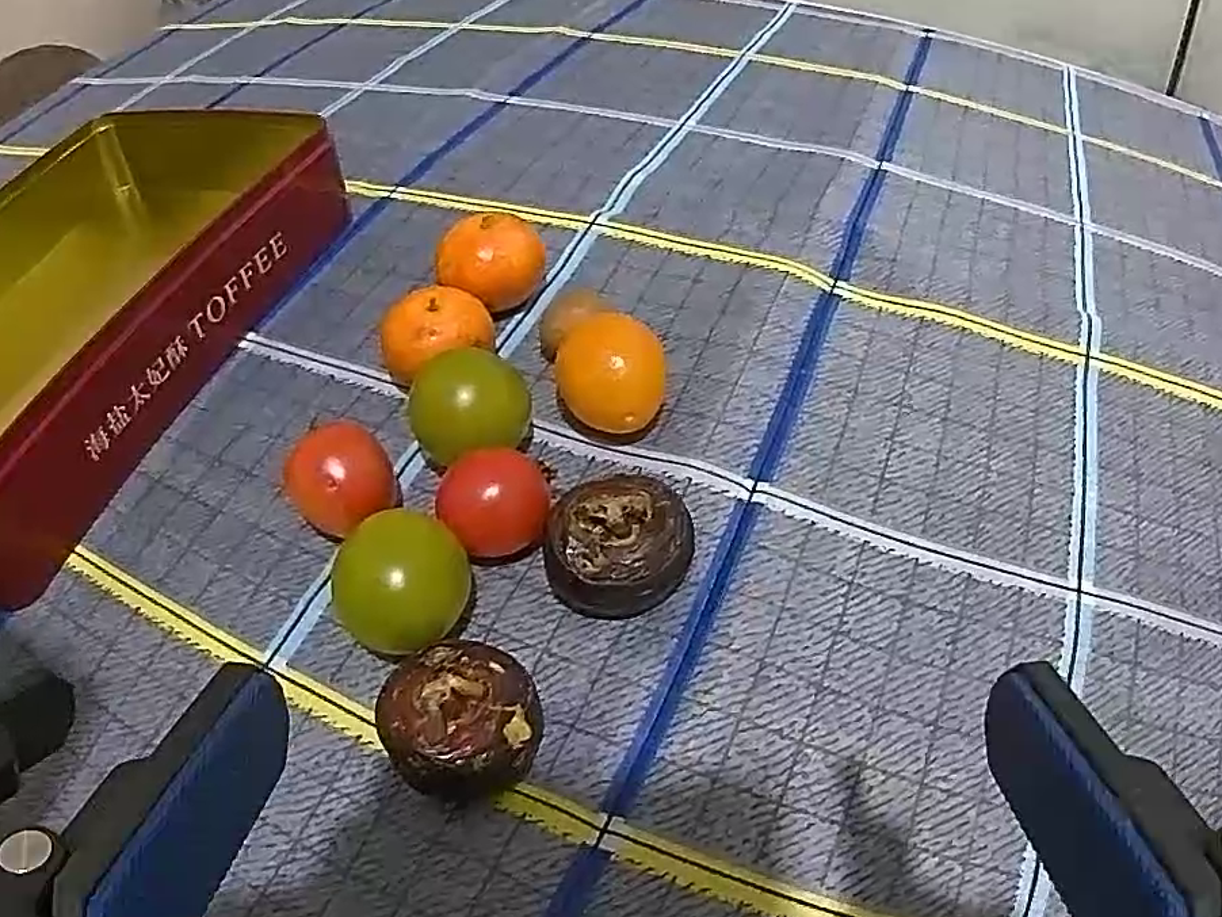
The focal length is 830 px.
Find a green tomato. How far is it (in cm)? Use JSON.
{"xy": [405, 568], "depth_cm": 19.4}
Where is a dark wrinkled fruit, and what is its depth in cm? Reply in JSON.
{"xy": [457, 714], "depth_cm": 17.7}
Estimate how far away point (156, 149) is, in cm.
36.5
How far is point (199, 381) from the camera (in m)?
0.282
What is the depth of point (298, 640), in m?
0.214
